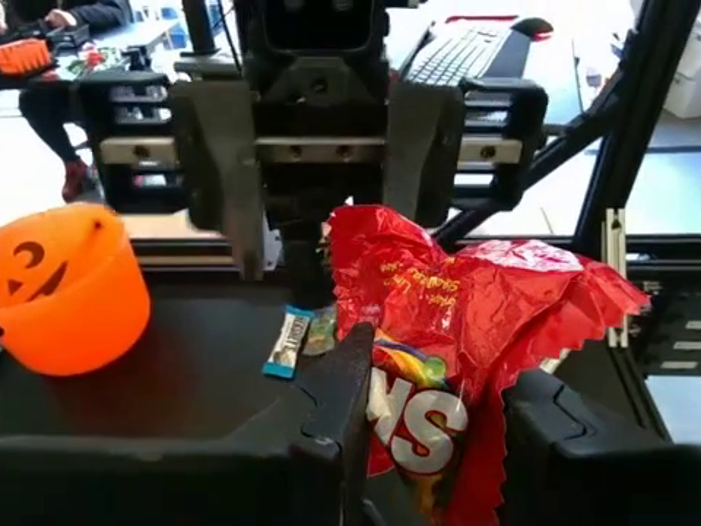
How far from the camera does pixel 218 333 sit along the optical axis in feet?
1.861

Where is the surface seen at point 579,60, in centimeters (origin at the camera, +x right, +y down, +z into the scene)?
(48.3, -42.7, 99.3)

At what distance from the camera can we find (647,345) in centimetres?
64.6

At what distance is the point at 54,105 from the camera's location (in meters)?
2.184

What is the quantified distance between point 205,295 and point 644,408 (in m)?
0.514

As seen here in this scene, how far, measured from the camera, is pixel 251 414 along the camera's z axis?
0.480 m

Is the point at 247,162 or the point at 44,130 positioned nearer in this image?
the point at 247,162

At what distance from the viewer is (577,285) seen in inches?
3.29

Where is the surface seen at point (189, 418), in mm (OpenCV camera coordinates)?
(-165, 159, 480)

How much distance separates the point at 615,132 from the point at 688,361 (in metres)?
0.392

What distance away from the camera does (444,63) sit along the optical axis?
935 millimetres

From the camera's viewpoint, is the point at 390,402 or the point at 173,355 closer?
the point at 390,402

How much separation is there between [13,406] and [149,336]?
0.152 meters

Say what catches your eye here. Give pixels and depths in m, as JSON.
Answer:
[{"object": "red candy packet", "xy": [468, 351], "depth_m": 0.087}]

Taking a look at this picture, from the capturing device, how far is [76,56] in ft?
5.731

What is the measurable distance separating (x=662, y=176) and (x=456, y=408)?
8.755 feet

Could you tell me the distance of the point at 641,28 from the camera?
0.408m

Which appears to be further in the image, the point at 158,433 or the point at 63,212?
the point at 63,212
